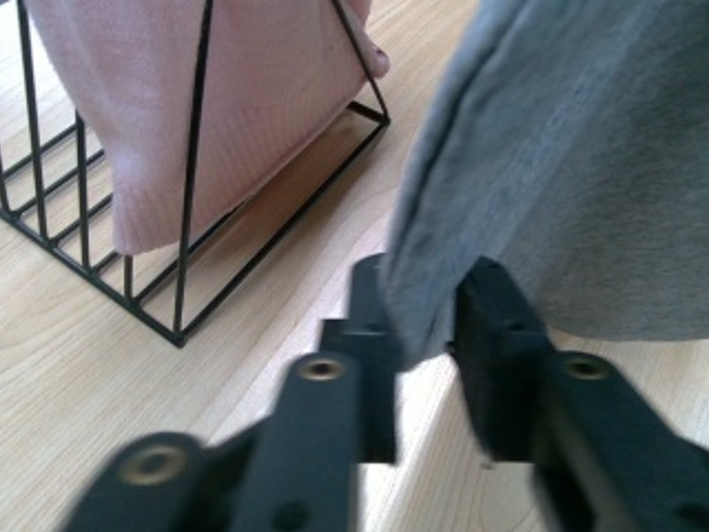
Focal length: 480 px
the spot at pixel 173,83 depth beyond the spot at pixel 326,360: 0.084 meters.
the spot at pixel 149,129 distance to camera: 0.169 meters.
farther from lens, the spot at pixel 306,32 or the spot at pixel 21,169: The spot at pixel 21,169.
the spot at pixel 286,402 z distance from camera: 0.066 meters.
